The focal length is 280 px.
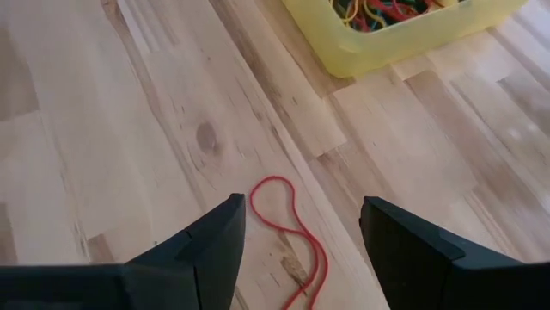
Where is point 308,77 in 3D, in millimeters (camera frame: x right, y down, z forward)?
(27, -74, 267)

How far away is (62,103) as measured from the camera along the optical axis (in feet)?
0.78

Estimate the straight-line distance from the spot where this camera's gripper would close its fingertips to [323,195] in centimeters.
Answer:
11.7

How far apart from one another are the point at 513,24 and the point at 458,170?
8.35 inches

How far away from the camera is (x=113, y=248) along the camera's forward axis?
198mm

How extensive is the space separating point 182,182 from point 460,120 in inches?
10.05

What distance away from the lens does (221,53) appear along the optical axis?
27.1 centimetres

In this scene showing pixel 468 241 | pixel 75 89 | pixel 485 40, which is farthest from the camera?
pixel 485 40

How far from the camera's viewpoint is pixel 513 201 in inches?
9.09

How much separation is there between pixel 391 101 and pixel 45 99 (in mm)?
310

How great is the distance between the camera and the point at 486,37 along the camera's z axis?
0.30 metres

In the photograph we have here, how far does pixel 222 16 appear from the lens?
290 millimetres

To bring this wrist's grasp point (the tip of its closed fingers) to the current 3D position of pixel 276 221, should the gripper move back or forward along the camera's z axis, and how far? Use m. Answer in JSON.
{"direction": "forward", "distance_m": 0.104}

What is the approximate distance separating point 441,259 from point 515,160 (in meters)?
0.26

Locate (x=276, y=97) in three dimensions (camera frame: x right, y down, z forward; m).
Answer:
(-0.003, -0.053, 0.256)

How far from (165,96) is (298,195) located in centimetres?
14.7

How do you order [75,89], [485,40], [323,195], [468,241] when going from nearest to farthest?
1. [468,241]
2. [323,195]
3. [75,89]
4. [485,40]

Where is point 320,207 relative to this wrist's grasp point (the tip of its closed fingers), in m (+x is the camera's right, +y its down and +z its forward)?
(0.022, 0.022, 0.110)

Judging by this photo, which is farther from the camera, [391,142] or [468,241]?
[391,142]

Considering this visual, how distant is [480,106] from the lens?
0.879 ft

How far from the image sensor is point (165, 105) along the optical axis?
0.804 feet

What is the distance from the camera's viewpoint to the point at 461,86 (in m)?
0.28

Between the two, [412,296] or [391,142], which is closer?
[412,296]

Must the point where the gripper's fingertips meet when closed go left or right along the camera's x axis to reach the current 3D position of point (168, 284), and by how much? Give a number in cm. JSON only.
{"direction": "left", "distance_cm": 2.9}

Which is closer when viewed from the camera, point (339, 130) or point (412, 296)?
point (412, 296)

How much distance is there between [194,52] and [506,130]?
0.30 metres

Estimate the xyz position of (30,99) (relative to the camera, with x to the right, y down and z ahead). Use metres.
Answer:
(-0.216, -0.049, 0.239)
